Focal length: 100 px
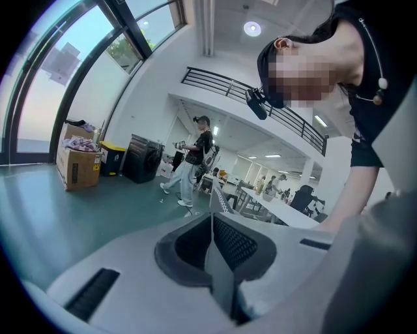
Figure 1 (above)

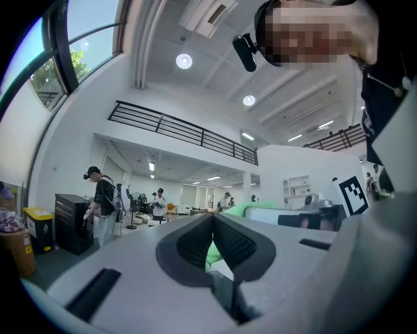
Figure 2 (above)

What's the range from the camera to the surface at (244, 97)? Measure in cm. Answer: 432 centimetres
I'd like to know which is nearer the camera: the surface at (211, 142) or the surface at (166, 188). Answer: The surface at (211, 142)
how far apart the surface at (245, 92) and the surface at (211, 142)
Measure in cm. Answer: 324 centimetres
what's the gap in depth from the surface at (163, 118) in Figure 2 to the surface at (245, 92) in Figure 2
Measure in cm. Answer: 123 centimetres
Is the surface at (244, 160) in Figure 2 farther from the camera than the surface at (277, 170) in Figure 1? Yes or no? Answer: No
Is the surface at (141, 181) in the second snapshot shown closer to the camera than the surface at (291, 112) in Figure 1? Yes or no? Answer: No
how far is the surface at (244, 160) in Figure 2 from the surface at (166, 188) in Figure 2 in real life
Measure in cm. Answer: 535 centimetres
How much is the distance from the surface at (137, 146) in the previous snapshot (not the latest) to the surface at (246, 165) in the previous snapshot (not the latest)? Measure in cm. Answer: 592 centimetres
